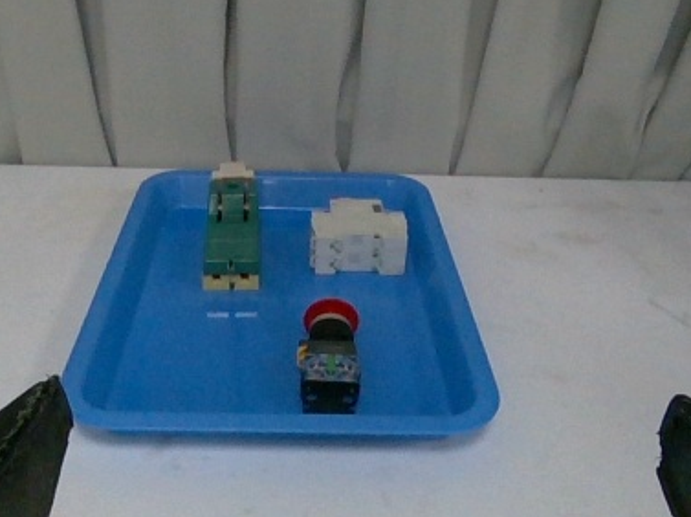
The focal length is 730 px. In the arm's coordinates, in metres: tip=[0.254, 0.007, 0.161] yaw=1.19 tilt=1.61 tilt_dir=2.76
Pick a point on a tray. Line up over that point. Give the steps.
Tray: pixel (162, 354)
Going straight down, the gripper lands: below the image
Error right in the image ≈ -0.088 m
Error up in the image ≈ 0.325 m
Image right, in the arm's axes = (cos(yaw), sin(yaw)) = (cos(1.19), sin(1.19)) = (0.372, 0.928)
Image up, in the arm's axes = (-sin(yaw), cos(yaw)) = (-0.928, 0.372)
Move = error right × image right + error up × image up = -0.088 × (0.372, 0.928) + 0.325 × (-0.928, 0.372) = (-0.334, 0.039) m
Goal = tip + move = (0.254, 0.007) + (-0.334, 0.039) = (-0.080, 0.046) m
Length of the move = √((-0.334)² + 0.039²) = 0.336 m
Lined up to begin with (within 0.02 m)? 0.336 ≥ 0.02, so no
